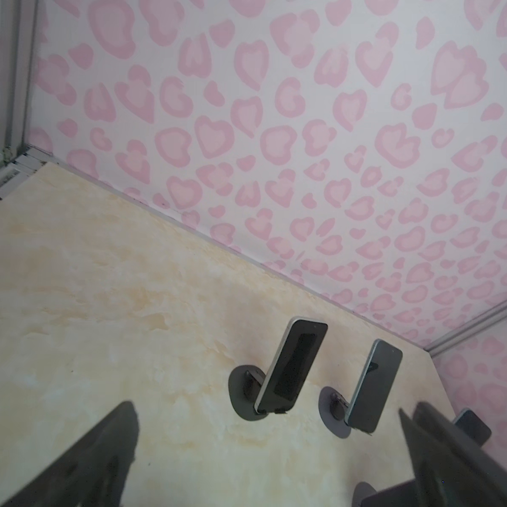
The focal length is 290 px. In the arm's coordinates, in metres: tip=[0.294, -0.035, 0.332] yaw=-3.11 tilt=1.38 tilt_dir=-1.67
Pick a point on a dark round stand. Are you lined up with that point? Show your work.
Dark round stand: pixel (246, 376)
Where the gripper would land, going straight down: below the picture
Error right in the picture ≈ 0.171 m
Error up in the picture ≈ 0.208 m
Picture right, in the arm's axes = (cos(yaw), sin(yaw)) = (cos(-3.11), sin(-3.11)) = (-1.000, -0.032)
Picture up, in the arm's axes = (-sin(yaw), cos(yaw)) = (0.032, -1.000)
Move = error right * picture right + error up * picture up = 0.171 * (-1.000, -0.032) + 0.208 * (0.032, -1.000) = (-0.164, -0.213) m
Target = tip + move = (0.294, -0.035) + (-0.164, -0.213) = (0.130, -0.248) m
Length of the move = sqrt((-0.164)^2 + (-0.213)^2) = 0.269 m
Lined up (within 0.02 m)? 0.269 >= 0.02, so no
